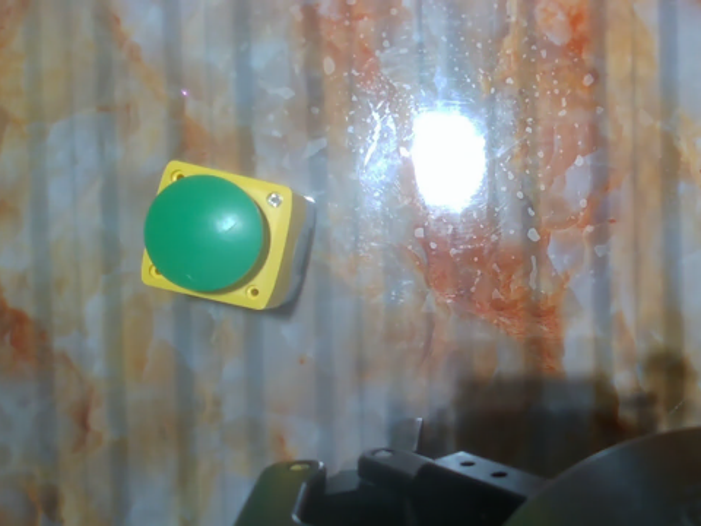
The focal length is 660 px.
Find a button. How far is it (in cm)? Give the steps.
Position in the image: (205, 233)
Edge pixels: (145, 233), (263, 233)
Apparent size = 263 − 145 = 118 px
Real size ≈ 6.0 cm
Distance from the camera = focal length × real size / apparent size = 660 × 6.0 / 118 = 33.6 cm
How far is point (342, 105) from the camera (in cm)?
42.7
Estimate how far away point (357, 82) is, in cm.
42.7
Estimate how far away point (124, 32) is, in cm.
42.7
